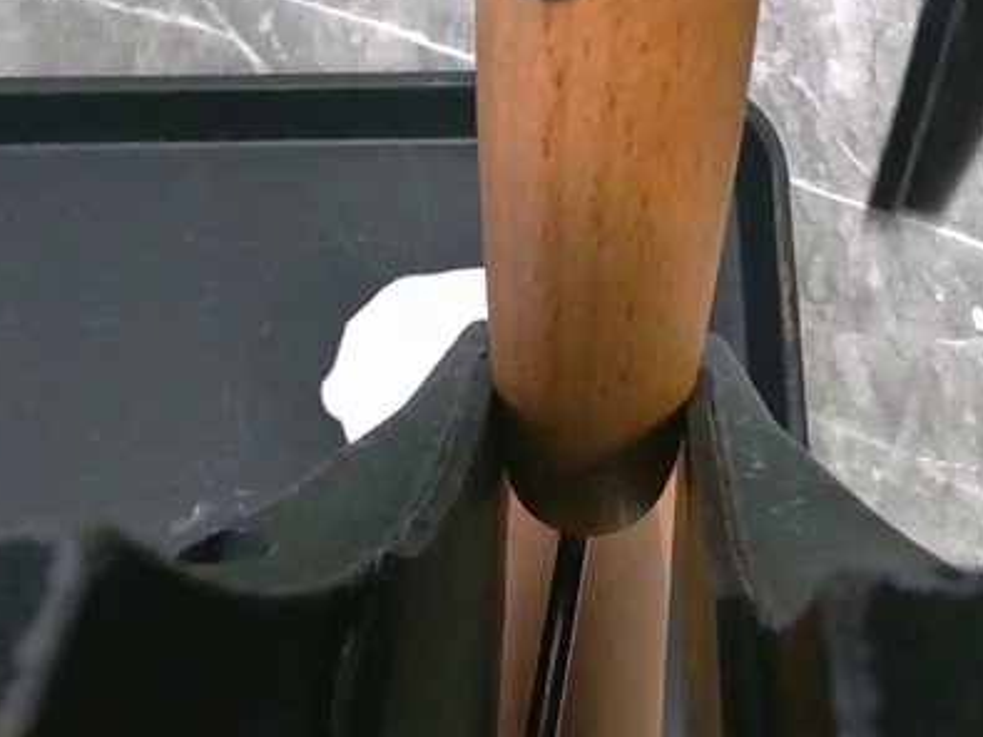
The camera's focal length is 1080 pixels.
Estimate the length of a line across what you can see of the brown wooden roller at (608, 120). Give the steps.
Real span: about 2.3 cm
Opposite edges: (478, 111), (739, 130)
Span in pixels = sqrt((739 - 478)^2 + (130 - 111)^2) = 262 px
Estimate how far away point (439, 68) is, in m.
0.391
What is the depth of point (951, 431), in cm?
35.7
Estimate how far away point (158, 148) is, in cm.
37.7
